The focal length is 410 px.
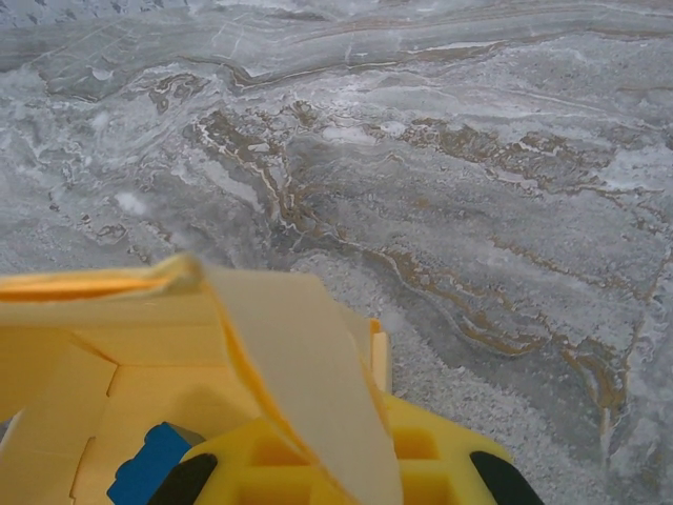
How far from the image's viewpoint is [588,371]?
177 millimetres

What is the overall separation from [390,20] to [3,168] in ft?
1.12

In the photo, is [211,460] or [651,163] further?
[651,163]

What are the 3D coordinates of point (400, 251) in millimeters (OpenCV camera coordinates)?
(34, -1, 225)

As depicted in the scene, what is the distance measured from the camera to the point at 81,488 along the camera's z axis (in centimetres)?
18.5

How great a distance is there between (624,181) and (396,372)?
0.529 feet

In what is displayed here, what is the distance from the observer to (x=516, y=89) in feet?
0.89

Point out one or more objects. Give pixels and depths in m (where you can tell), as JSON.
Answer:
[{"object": "small blue block", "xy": [147, 470], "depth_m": 0.164}, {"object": "pale curled sheet", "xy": [300, 369]}]

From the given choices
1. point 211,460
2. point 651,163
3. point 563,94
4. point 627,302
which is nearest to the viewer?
point 211,460

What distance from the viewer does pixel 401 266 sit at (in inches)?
8.66

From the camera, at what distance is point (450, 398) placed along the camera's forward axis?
18.2 cm

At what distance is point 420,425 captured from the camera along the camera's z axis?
0.07 meters

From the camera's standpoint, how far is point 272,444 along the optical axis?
7.2 cm

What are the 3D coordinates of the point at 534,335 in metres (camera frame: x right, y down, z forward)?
(0.091, 0.038, 0.189)

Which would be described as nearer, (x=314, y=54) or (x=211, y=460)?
(x=211, y=460)

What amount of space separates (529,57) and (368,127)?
12.4 centimetres

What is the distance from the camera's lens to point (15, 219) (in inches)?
11.79

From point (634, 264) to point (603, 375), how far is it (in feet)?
0.19
